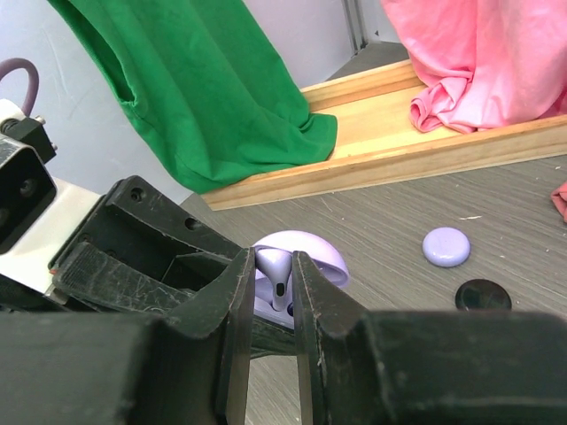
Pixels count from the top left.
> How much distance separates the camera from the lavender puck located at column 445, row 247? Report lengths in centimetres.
The lavender puck located at column 445, row 247 sits about 38.6 cm away.
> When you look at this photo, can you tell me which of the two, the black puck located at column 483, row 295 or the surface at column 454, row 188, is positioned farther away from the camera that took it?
It's the surface at column 454, row 188.
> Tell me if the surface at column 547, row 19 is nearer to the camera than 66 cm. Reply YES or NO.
YES
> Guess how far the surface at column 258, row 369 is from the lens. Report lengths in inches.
It's roughly 15.6 in from the lens.
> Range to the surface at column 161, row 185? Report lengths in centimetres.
Somewhere near 67.6 cm.
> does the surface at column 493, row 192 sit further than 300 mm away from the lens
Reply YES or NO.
YES
